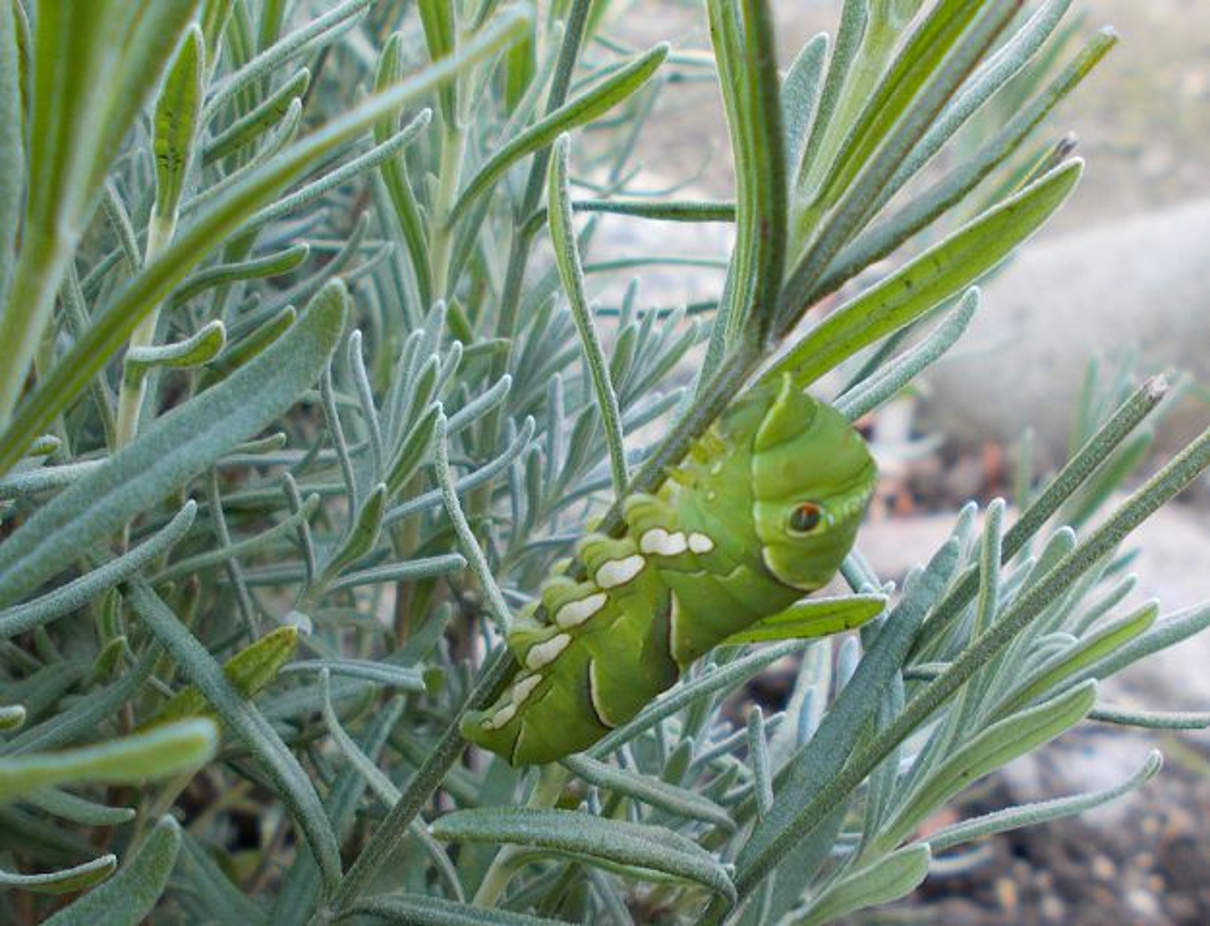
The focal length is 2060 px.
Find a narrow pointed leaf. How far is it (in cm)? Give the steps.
Pixel: (590, 843)
Endpoints: (435, 820), (721, 867)
Span in pixels = √((721 − 435)² + (867 − 820)²) = 290 px
Real span ≈ 2.3 cm
Distance = focal length × real span ÷ span in pixels = 2060 × 2.3 ÷ 290 = 16.3 cm
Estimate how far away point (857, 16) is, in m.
0.165
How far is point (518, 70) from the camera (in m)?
0.219
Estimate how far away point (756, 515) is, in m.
0.167
